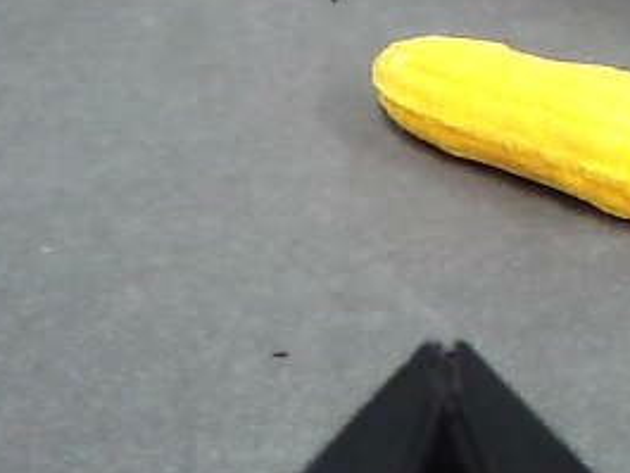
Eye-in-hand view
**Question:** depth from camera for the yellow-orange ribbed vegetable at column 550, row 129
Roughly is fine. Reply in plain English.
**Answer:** In camera coordinates, the yellow-orange ribbed vegetable at column 550, row 129 has a depth of 13 inches.

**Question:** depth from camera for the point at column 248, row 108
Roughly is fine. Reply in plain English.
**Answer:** In camera coordinates, the point at column 248, row 108 has a depth of 17 inches.

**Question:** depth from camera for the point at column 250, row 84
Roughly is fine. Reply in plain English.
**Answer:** In camera coordinates, the point at column 250, row 84 has a depth of 18 inches.

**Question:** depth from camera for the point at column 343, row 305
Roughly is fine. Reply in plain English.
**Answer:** In camera coordinates, the point at column 343, row 305 has a depth of 13 inches.

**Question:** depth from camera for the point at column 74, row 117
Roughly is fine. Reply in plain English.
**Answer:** In camera coordinates, the point at column 74, row 117 has a depth of 17 inches.

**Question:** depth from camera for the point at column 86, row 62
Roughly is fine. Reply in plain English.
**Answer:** In camera coordinates, the point at column 86, row 62 has a depth of 19 inches.

